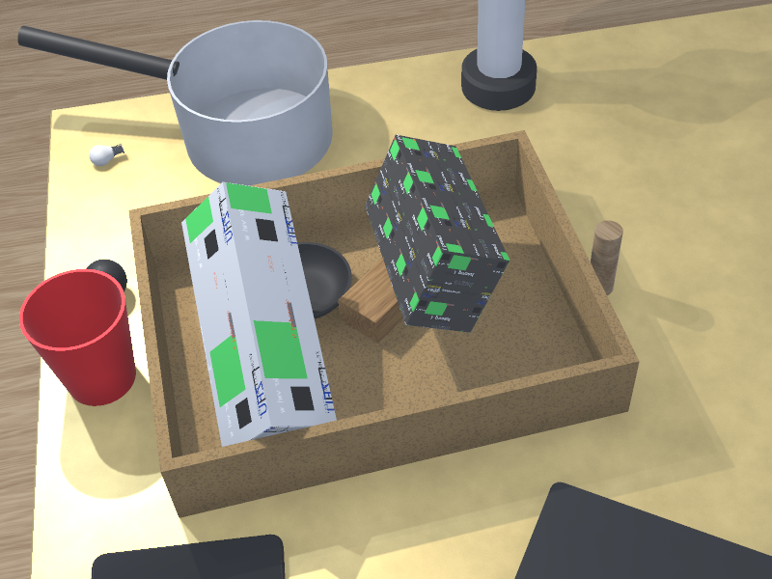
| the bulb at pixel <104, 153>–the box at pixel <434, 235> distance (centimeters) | 45.6 |
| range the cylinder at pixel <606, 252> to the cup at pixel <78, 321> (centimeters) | 48.9 |
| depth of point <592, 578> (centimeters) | 84.0 |
